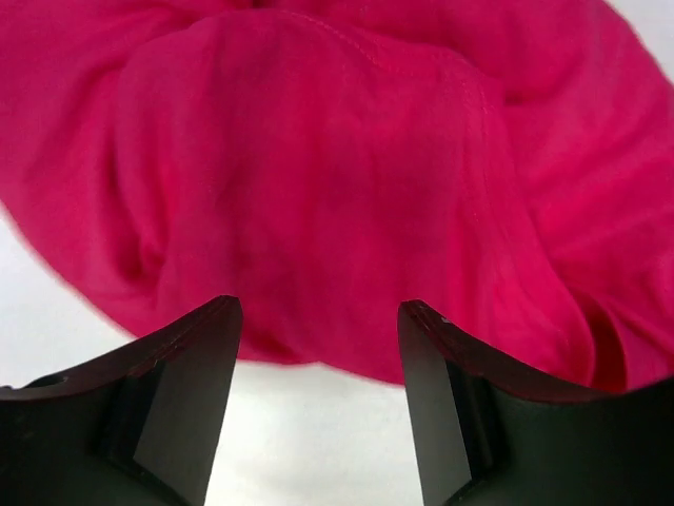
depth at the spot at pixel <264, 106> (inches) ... 7.0
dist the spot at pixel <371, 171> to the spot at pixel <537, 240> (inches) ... 3.7
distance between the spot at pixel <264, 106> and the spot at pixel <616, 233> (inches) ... 7.3
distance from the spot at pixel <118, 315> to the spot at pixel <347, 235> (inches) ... 4.6
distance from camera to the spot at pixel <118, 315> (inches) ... 7.8
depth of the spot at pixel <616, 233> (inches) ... 8.2
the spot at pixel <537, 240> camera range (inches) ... 8.2
